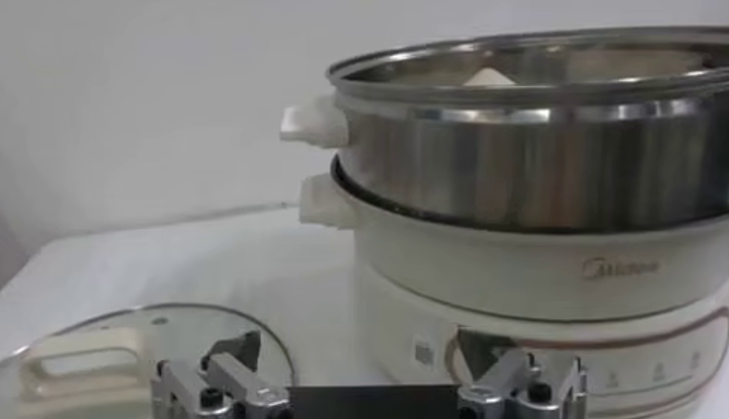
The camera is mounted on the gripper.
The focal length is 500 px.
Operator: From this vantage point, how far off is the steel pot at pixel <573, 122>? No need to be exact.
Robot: Looks like 0.23 metres.
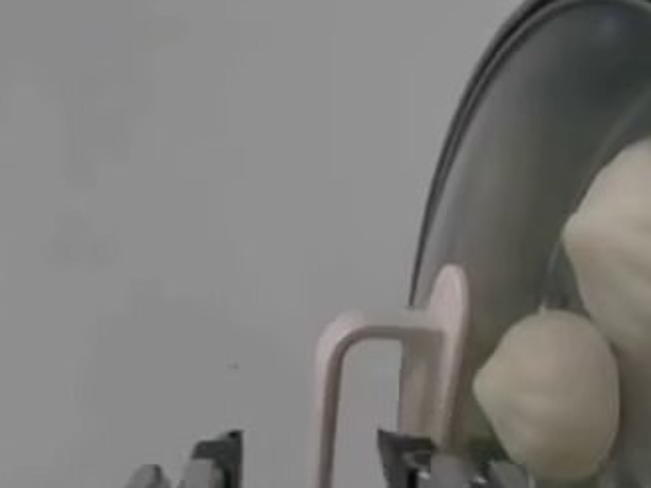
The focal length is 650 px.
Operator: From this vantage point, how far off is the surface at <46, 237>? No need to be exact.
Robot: Looks like 0.53 metres.
